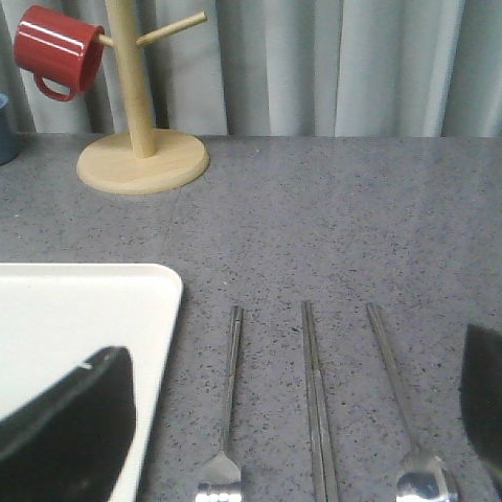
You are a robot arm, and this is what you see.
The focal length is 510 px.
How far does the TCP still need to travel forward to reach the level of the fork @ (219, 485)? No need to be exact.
Still 5 inches.
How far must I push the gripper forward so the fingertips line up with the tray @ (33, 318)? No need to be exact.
That'd be 10 inches.
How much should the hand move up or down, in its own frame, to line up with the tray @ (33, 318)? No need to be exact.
The TCP, moving up or down in gripper coordinates to center on the tray @ (33, 318), needs to go 5 inches down.
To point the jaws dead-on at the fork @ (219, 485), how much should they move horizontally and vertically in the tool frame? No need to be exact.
2 inches to the left and 7 inches down in the gripper frame.
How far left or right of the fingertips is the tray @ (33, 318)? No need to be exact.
Maybe 8 inches to the left.
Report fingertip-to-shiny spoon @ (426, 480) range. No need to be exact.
It's 9 inches.
